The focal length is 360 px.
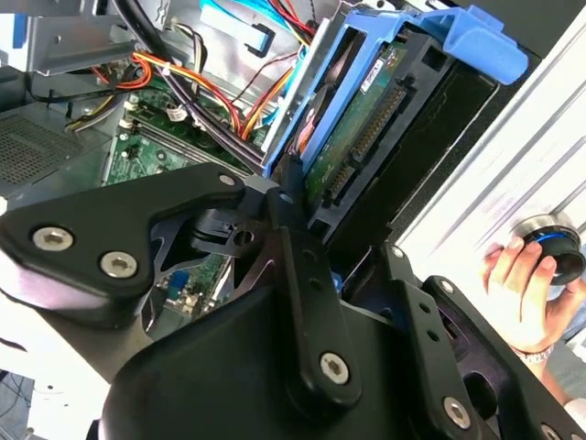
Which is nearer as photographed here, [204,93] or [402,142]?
[402,142]

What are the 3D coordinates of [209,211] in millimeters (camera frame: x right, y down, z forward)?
(-24, -2, 105)

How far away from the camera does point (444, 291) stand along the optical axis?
11.7cm

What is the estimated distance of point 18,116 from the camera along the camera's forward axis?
0.354m

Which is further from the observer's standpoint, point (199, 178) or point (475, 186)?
point (475, 186)

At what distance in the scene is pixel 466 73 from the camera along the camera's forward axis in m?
0.094

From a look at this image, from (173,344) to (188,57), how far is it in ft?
1.148

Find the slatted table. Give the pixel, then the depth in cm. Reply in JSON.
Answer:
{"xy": [512, 184], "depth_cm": 38.7}

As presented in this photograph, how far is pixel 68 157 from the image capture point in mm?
341

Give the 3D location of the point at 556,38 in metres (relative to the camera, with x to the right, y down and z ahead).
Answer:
(0.125, -0.085, 0.169)

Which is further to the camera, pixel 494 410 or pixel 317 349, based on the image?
pixel 494 410

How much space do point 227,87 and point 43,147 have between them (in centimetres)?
18.2

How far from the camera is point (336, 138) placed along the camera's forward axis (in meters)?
0.129

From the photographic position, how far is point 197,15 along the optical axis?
33.6cm

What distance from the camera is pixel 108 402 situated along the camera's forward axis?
0.053 m

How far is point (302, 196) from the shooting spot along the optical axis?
130 mm

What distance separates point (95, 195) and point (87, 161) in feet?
1.107

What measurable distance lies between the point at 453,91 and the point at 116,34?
29.7 centimetres
